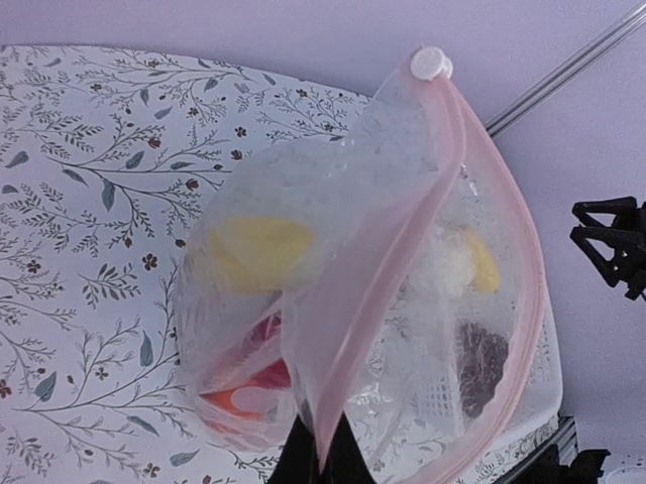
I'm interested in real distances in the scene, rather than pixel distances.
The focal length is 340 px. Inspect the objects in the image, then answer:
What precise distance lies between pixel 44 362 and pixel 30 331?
1.31 inches

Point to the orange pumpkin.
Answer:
(227, 401)

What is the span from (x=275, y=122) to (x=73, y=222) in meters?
0.30

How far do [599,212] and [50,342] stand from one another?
0.57m

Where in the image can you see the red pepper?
(266,352)

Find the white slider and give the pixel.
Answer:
[428, 63]

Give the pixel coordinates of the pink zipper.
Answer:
[403, 252]

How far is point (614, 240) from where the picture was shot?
9.94 inches

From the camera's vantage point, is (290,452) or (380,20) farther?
(380,20)

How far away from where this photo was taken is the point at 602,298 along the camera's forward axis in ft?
1.76

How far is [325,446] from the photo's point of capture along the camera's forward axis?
0.07 meters

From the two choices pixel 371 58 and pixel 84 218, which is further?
pixel 371 58

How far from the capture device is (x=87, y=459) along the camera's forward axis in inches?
8.68

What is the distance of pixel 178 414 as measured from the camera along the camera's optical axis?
280 mm

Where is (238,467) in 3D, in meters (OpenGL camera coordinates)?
(-0.081, -0.228, -0.283)

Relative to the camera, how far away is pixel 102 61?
37.5 cm

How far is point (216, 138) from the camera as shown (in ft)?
1.36

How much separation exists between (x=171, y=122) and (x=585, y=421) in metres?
0.96

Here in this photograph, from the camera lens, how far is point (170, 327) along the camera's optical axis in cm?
31.0

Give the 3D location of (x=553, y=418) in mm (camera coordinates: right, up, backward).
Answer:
(480, -373, -527)
